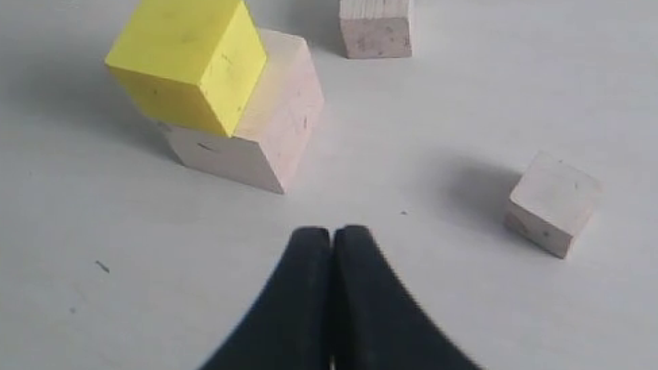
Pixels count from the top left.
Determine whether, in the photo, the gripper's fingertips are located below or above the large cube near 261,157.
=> Below
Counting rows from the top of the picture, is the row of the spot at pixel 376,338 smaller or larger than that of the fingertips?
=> Larger
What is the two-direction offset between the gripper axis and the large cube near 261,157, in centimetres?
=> Left: 3.7 cm / down: 10.9 cm
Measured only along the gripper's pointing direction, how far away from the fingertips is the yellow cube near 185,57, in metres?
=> 0.243 m
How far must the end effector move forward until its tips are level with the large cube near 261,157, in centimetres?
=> 27.1 cm
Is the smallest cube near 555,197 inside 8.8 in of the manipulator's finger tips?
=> No
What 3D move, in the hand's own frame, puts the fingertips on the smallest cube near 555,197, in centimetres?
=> Right: 13.4 cm / down: 11.6 cm / forward: 23.4 cm
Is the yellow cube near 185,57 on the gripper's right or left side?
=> Left
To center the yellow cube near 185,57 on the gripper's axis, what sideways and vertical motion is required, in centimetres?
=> Left: 7.3 cm / down: 3.5 cm
